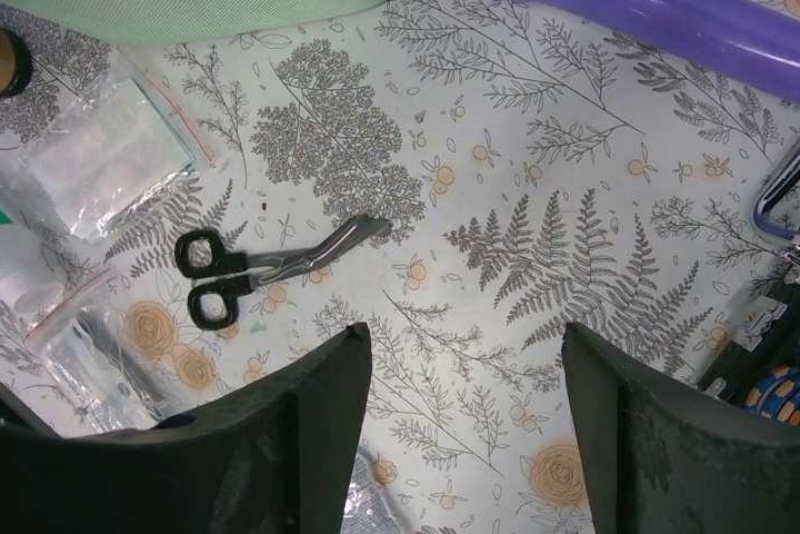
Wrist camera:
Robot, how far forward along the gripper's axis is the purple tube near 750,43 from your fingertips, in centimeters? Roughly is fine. 14 centimeters
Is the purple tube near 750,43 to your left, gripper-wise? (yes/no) No
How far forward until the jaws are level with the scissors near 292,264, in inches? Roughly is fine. 5 inches
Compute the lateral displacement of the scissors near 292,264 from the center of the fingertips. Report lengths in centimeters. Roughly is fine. Left 11 centimeters
